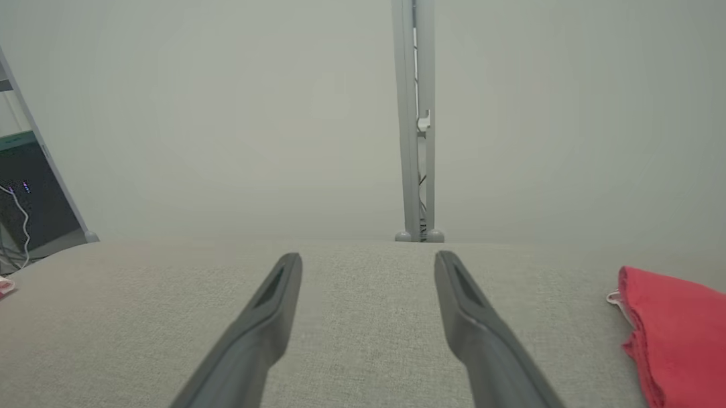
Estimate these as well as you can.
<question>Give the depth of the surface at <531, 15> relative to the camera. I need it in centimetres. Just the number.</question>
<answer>56.7</answer>
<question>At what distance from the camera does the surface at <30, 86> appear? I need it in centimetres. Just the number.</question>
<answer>84.3</answer>
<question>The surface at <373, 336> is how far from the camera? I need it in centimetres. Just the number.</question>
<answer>28.3</answer>
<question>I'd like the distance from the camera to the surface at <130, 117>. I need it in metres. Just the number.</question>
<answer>0.814</answer>
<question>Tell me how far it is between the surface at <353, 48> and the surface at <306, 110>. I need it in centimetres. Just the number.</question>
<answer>15.4</answer>
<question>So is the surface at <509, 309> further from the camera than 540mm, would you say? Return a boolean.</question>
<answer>False</answer>
